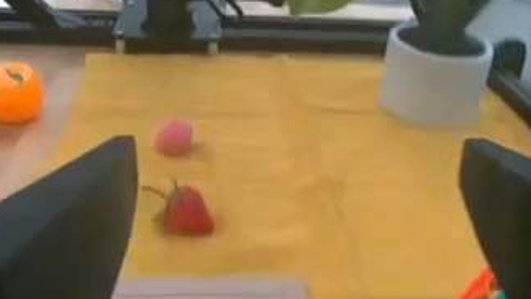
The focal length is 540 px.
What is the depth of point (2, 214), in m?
0.074
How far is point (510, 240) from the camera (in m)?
0.090
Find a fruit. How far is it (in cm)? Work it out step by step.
Pixel: (10, 81)
Edge pixels: (12, 63), (12, 122)
Apparent span = 122 - 63 = 59 px
Actual span ~ 5.1 cm
Distance from the camera = focal length * actual span / apparent span = 540 * 5.1 / 59 = 46.7 cm
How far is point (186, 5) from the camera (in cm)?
62.7
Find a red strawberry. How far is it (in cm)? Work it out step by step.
Pixel: (186, 212)
Edge pixels: (161, 217), (202, 199)
Apparent span = sqrt((202 - 161)**2 + (217 - 199)**2) = 45 px
Actual span ~ 3.0 cm
Distance from the camera = focal length * actual span / apparent span = 540 * 3.0 / 45 = 36.0 cm
